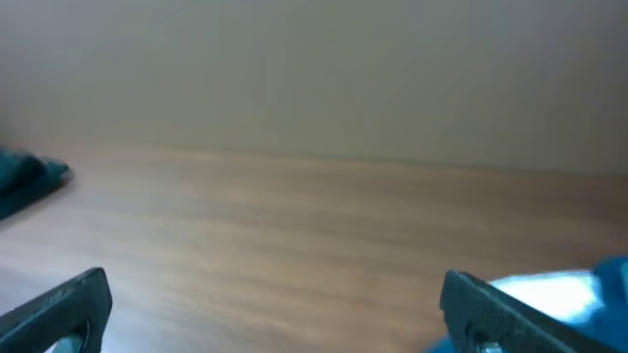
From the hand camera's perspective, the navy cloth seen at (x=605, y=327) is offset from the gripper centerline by 15.3 cm down.
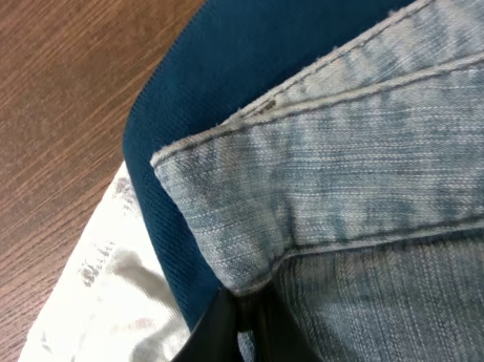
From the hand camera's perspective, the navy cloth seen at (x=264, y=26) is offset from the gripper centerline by 6.8 cm up.
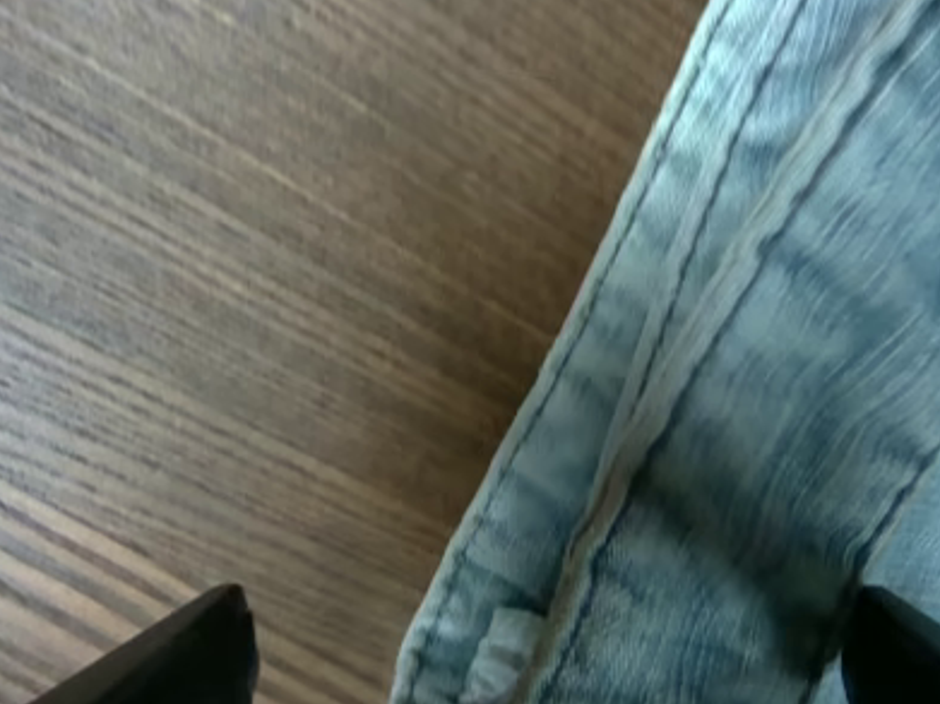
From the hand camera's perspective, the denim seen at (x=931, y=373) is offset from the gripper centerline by 1.3 cm up.
